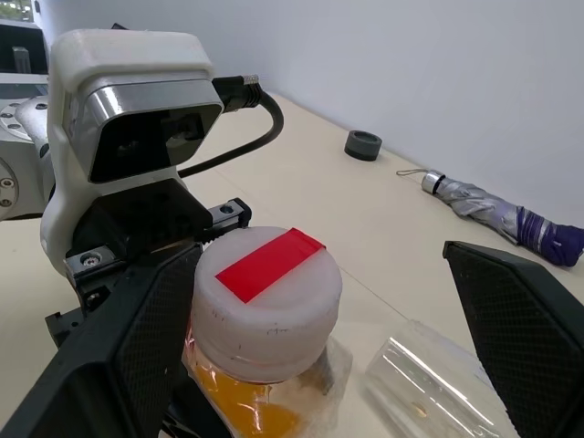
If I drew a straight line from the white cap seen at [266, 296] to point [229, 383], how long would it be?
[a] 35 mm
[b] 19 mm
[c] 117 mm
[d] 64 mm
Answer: a
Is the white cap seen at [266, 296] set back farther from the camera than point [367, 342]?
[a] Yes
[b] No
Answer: b
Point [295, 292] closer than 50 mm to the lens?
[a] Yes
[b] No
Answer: b
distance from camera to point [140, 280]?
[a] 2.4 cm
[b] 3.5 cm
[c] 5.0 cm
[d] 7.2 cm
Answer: d
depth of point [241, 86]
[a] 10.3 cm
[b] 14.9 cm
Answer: b
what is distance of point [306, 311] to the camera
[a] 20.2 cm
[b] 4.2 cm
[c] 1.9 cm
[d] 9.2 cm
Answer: d
